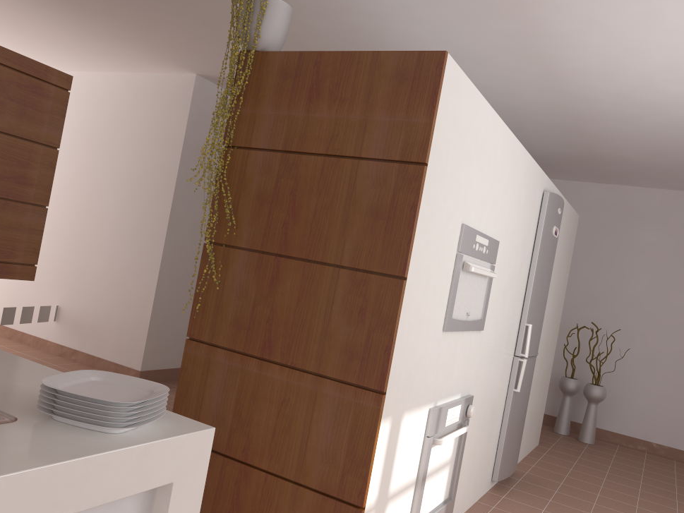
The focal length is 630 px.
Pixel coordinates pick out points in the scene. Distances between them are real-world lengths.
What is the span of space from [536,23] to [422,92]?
114cm

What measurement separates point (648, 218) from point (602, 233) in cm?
44

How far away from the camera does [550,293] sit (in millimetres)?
4755

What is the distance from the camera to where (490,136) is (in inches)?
109

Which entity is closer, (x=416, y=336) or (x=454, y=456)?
(x=416, y=336)

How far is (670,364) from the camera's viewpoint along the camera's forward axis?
5.89 m

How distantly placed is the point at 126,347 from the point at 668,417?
4923 millimetres

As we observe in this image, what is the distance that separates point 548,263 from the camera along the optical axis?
13.4 feet

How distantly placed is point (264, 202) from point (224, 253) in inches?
10.6

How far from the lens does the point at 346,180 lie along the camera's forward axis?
2.29 meters

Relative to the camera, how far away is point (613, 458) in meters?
5.38

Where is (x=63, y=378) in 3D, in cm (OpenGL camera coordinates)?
(-58, -26, -131)

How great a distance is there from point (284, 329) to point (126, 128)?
3.60m

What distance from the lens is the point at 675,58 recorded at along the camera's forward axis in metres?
3.06

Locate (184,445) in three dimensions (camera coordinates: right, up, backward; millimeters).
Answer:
(-329, -396, -1308)

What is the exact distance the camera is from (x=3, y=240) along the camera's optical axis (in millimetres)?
3387

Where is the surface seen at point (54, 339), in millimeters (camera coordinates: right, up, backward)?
(-2504, -724, -5434)

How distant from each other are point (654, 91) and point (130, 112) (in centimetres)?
395

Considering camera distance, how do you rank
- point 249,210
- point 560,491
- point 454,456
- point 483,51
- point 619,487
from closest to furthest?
1. point 249,210
2. point 454,456
3. point 483,51
4. point 560,491
5. point 619,487

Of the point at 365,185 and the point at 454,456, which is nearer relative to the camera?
the point at 365,185

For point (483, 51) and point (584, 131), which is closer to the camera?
point (483, 51)

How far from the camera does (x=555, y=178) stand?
6.52 metres

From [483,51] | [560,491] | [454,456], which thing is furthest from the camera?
[560,491]
